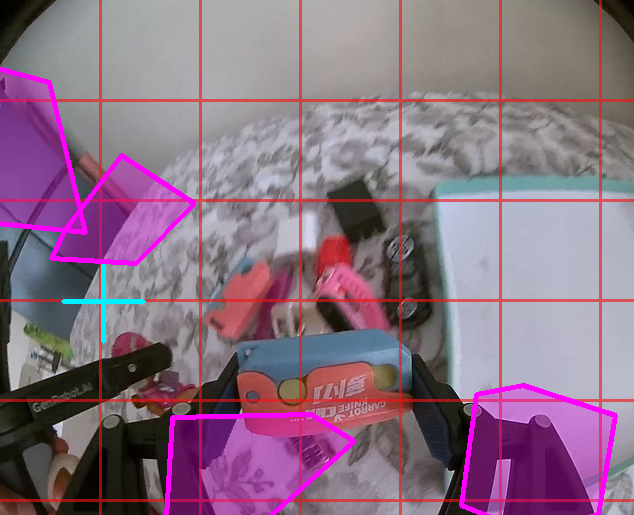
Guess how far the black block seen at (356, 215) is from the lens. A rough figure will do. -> Roughly 9 inches
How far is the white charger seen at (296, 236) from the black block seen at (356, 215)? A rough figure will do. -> Roughly 2 inches
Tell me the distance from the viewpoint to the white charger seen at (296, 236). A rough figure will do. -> Roughly 9 inches
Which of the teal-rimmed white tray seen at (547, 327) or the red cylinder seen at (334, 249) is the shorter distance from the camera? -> The teal-rimmed white tray
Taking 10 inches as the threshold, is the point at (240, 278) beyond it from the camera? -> No
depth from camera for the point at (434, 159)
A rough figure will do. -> Roughly 10 inches
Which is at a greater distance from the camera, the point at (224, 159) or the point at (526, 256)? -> The point at (224, 159)
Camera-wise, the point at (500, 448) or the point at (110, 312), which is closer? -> The point at (500, 448)
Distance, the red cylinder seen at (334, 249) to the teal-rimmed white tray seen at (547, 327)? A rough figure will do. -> Roughly 7 inches
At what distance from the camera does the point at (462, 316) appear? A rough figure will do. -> Roughly 6 inches
